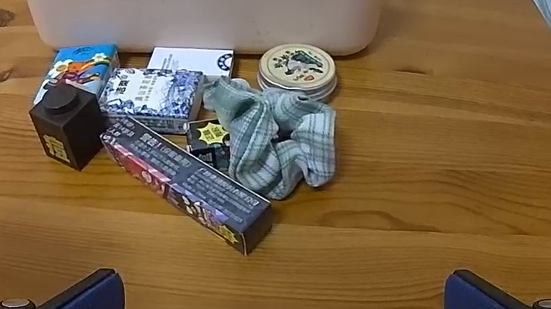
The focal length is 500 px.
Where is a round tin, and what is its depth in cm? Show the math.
Location: (297, 70)
Edges: (260, 60), (336, 77)
Apparent size = sqrt((336 - 260)^2 + (77 - 60)^2) = 78 px
Real size: about 5.4 cm
Depth = focal length * real size / apparent size = 500 * 5.4 / 78 = 34.6 cm
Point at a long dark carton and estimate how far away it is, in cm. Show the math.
Location: (189, 184)
Edges: (170, 202), (200, 160)
Apparent size = sqrt((200 - 170)^2 + (202 - 160)^2) = 52 px
Real size: about 2.8 cm
Depth = focal length * real size / apparent size = 500 * 2.8 / 52 = 26.9 cm
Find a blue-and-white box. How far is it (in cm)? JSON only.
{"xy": [153, 93], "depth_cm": 31.2}
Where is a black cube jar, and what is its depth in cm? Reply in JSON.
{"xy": [66, 127], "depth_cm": 27.1}
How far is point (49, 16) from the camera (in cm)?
34.1
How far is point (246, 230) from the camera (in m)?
0.246
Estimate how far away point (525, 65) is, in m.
0.391
